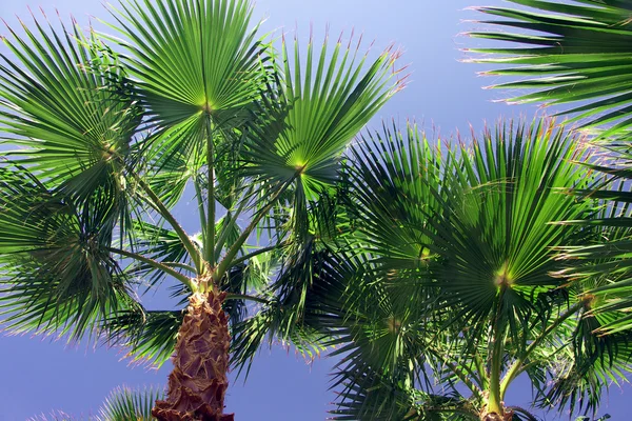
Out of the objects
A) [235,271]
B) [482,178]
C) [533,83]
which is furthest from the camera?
[235,271]

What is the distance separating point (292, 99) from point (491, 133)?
1562 millimetres

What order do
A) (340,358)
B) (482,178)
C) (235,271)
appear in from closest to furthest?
1. (482,178)
2. (340,358)
3. (235,271)

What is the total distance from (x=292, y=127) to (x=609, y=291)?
3.05m

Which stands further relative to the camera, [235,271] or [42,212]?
[235,271]

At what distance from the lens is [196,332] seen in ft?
15.5

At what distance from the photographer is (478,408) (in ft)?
17.9

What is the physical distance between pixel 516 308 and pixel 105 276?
10.3 ft

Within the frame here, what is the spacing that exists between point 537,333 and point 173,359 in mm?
3380

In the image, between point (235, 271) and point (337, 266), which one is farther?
point (235, 271)

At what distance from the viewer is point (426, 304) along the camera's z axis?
4.57m

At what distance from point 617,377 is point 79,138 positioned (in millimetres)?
5877

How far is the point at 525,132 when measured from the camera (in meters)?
4.56

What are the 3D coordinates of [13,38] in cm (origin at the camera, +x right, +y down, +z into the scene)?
(-236, -134, 486)

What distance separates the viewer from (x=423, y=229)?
441cm

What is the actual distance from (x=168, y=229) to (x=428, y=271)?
3286 mm

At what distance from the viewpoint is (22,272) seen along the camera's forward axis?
5.16 m

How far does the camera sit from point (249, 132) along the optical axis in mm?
4965

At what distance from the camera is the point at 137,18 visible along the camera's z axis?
4.94 metres

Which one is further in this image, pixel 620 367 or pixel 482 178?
pixel 620 367

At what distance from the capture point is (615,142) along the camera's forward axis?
3.02 metres

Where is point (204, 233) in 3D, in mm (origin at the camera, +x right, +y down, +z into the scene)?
(-980, 200, 5504)

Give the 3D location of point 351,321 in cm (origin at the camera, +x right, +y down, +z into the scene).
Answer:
(31, 99, 555)
